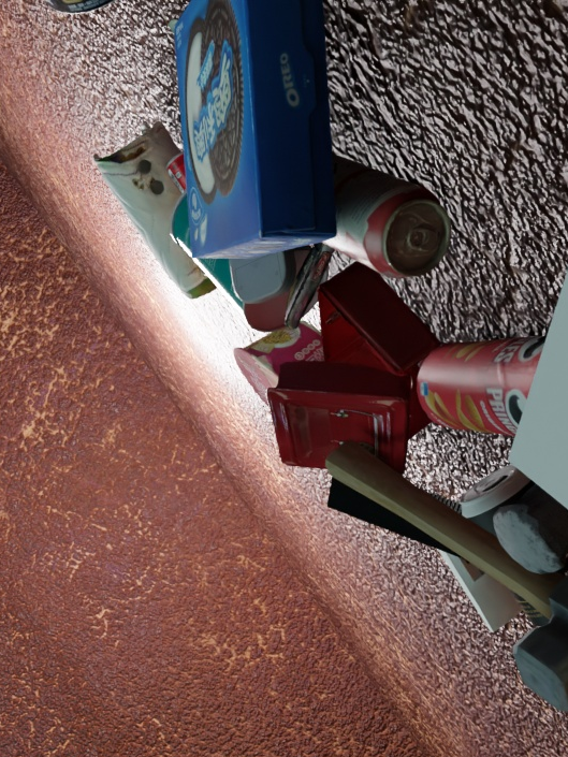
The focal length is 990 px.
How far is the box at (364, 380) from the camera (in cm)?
91.0
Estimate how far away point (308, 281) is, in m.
0.86
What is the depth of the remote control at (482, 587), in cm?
103.6
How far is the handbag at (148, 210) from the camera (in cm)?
119.0
